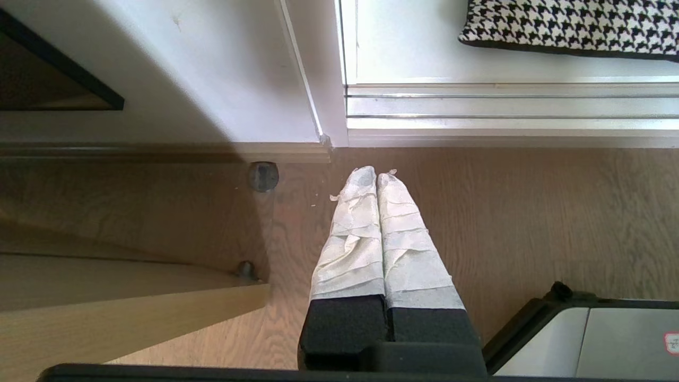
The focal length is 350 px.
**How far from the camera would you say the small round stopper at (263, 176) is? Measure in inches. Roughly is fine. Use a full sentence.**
The camera is separated from the small round stopper at (263, 176) by 27 inches.

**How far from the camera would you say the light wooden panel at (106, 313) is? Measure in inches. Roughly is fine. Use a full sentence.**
The camera is separated from the light wooden panel at (106, 313) by 9 inches.

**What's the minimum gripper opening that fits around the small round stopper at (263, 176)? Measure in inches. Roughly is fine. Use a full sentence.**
Measured across, the small round stopper at (263, 176) comes to 2 inches.

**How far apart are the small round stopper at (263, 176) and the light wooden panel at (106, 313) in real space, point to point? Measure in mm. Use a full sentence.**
The straight-line distance between the small round stopper at (263, 176) and the light wooden panel at (106, 313) is 473 millimetres.

